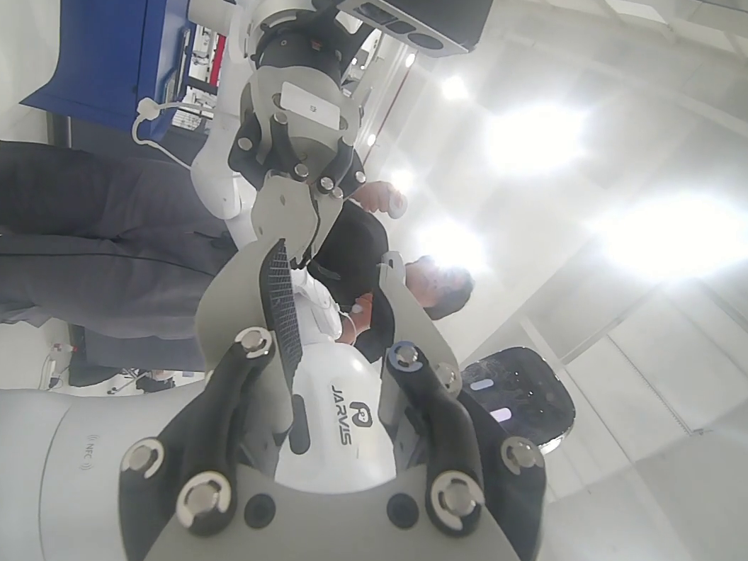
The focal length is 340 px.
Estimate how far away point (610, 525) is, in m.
3.981
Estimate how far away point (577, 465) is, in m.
4.614
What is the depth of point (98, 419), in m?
0.389
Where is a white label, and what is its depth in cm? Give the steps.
Pixel: (297, 100)
Endpoints: (281, 93), (339, 118)
Apparent size = sqrt((339 - 281)^2 + (118 - 93)^2) = 63 px
Physical size ≈ 3.9 cm
Distance from the camera = focal length * physical size / apparent size = 340 * 3.9 / 63 = 21.0 cm
